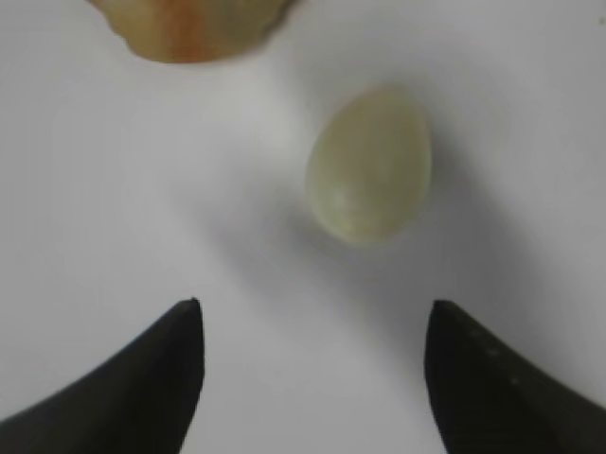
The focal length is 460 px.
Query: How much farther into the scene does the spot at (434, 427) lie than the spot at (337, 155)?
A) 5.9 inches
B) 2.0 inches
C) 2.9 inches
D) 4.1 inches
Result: B)
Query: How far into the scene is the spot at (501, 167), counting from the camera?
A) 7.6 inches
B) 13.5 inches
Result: A)
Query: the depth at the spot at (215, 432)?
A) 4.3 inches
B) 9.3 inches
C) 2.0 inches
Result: B)
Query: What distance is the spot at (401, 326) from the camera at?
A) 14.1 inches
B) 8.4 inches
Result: B)
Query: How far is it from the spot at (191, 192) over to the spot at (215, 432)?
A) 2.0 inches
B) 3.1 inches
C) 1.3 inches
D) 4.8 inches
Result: D)
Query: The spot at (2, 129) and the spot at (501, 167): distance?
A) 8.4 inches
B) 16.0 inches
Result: A)
